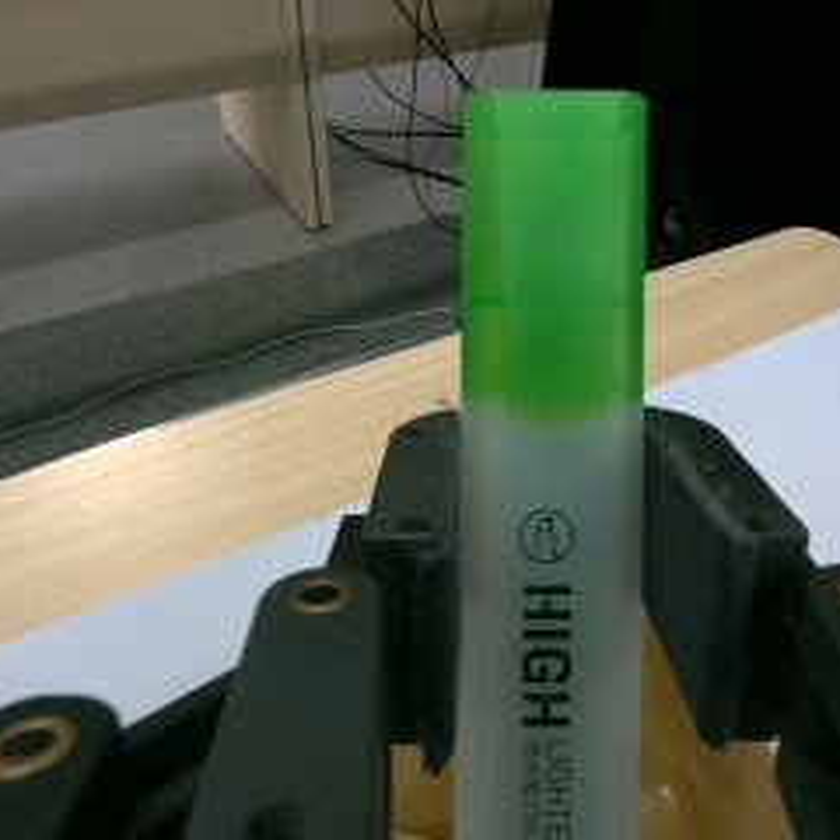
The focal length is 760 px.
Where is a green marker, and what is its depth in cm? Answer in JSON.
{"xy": [554, 141], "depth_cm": 8.5}
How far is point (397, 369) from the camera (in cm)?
39.5
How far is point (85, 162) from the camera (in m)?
1.867
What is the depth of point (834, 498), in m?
0.319
